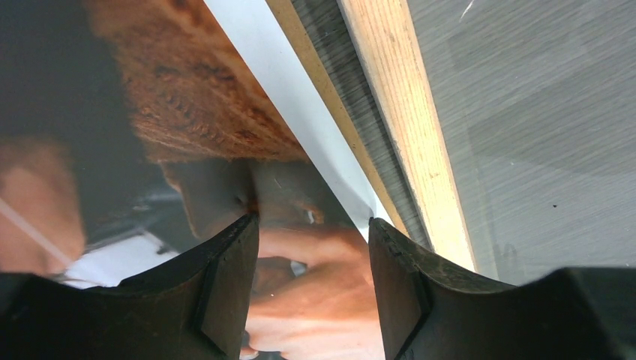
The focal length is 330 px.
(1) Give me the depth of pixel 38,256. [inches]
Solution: About 6.1 inches from the camera.
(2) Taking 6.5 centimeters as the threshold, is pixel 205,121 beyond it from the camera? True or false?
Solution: true
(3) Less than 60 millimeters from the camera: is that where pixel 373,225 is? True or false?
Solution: false
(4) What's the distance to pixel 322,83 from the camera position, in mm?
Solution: Close to 115 millimeters.
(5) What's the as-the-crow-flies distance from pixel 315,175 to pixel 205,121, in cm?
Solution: 4.9 centimeters
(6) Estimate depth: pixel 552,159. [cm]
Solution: Approximately 14.9 centimeters.
